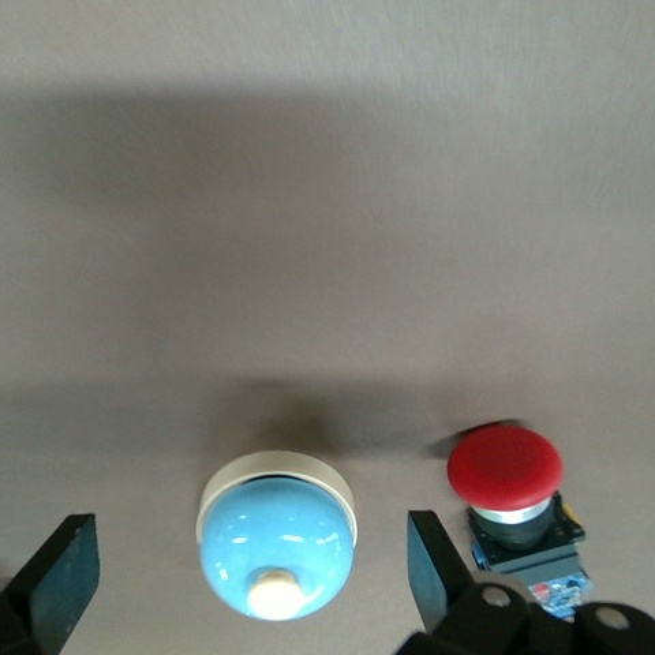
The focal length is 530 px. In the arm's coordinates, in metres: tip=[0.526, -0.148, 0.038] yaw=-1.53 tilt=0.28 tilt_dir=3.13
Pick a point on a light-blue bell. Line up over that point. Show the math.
Light-blue bell: pixel (277, 535)
Spot straight below the gripper: (259, 441)
Offset right in the picture ≈ 0.007 m
Offset up in the picture ≈ -0.019 m
Picture right, in the arm's axes = (cos(yaw), sin(yaw)) = (cos(-1.53), sin(-1.53)) = (0.041, -0.999)
Picture up, in the arm's axes = (-sin(yaw), cos(yaw)) = (0.999, 0.041)
Move = offset right · picture right + offset up · picture up = 0.007 · (0.041, -0.999) + (-0.019) · (0.999, 0.041) = (-0.019, -0.008) m
Target = tip + move = (0.526, -0.148) + (-0.019, -0.008) = (0.507, -0.156) m
Length of the move = √((-0.019)² + (-0.008)²) = 0.021 m
Lined up to begin with (within 0.02 m)? 0.021 ≥ 0.02, so no
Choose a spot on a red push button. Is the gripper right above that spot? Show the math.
Red push button: pixel (506, 471)
Spot straight below the gripper: (259, 441)
Offset right in the picture ≈ 0.085 m
Offset up in the picture ≈ 0.005 m (as if seen from straight overhead; perspective puts the point's pixel below the landing spot)
Picture right, in the arm's axes = (cos(yaw), sin(yaw)) = (cos(-1.53), sin(-1.53)) = (0.041, -0.999)
Picture up, in the arm's axes = (-sin(yaw), cos(yaw)) = (0.999, 0.041)
Move = offset right · picture right + offset up · picture up = 0.085 · (0.041, -0.999) + 0.005 · (0.999, 0.041) = (0.008, -0.085) m
Target = tip + move = (0.526, -0.148) + (0.008, -0.085) = (0.534, -0.233) m
Length of the move = √(0.008² + (-0.085)²) = 0.085 m
Lined up (within 0.02 m)? 0.085 ≥ 0.02, so no
